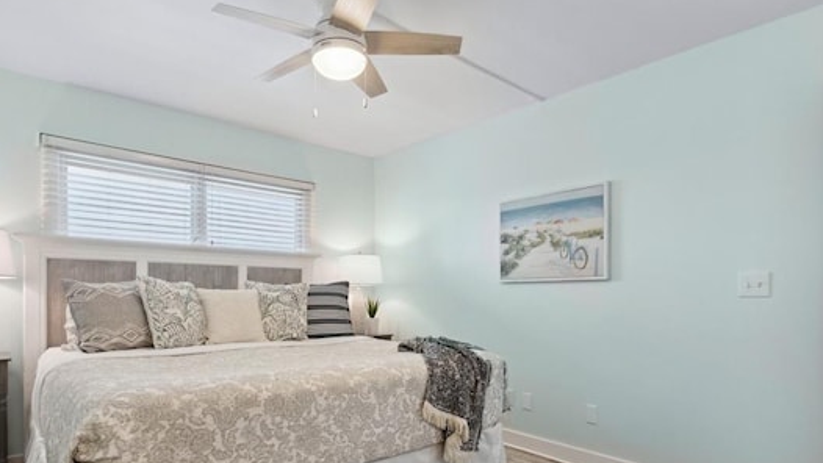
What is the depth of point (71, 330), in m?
2.723
